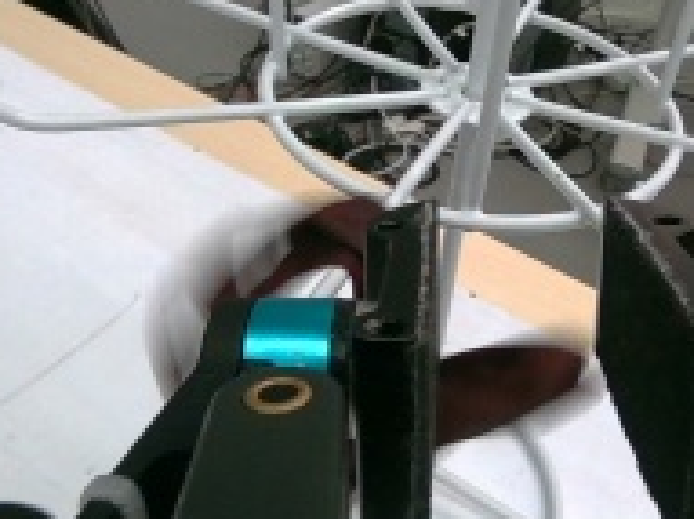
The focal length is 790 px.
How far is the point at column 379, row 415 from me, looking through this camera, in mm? That's 78 millimetres.
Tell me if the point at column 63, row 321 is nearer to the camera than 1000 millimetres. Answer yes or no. Yes
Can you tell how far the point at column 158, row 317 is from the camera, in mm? The camera is 387 millimetres from the point at column 158, row 317.
